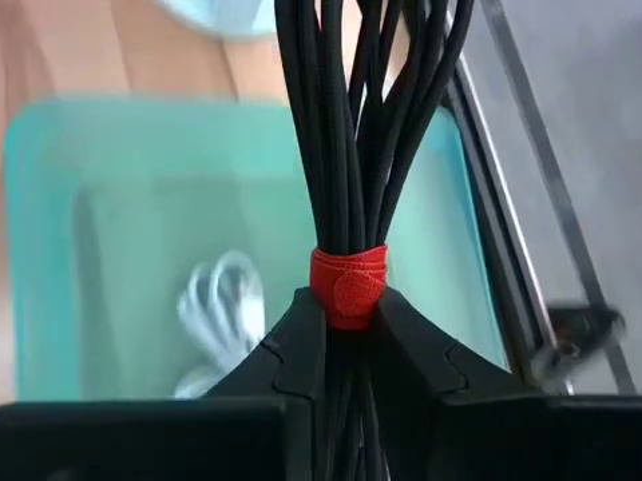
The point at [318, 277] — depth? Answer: Roughly 9.6 centimetres
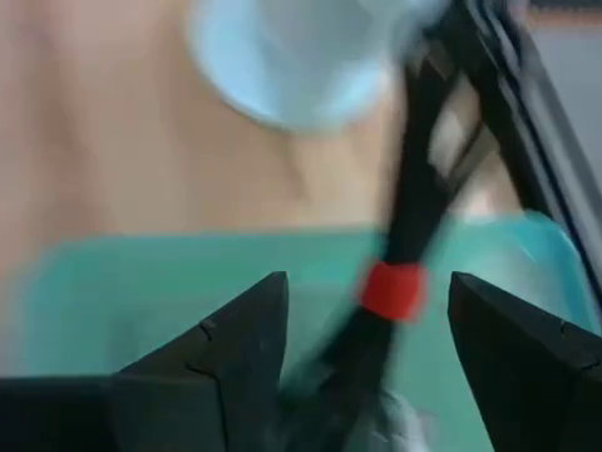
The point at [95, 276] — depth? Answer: Roughly 18.1 centimetres
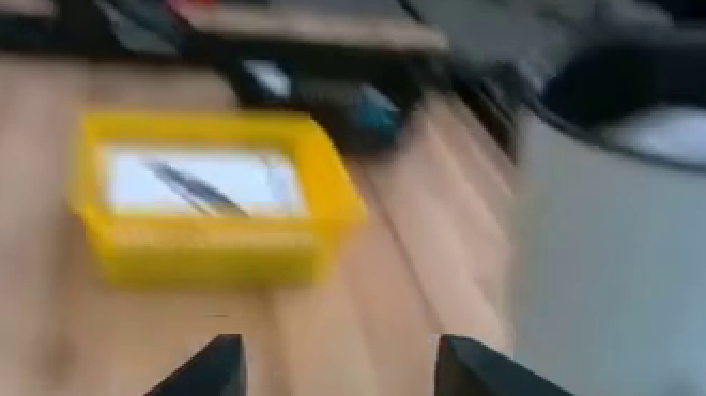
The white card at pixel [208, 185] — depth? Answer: Roughly 41.2 centimetres
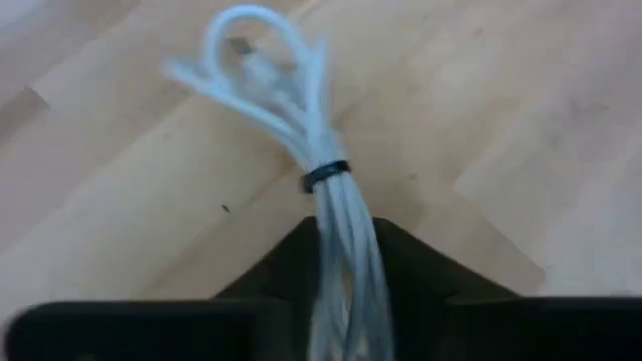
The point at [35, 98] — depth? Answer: Roughly 11.8 centimetres
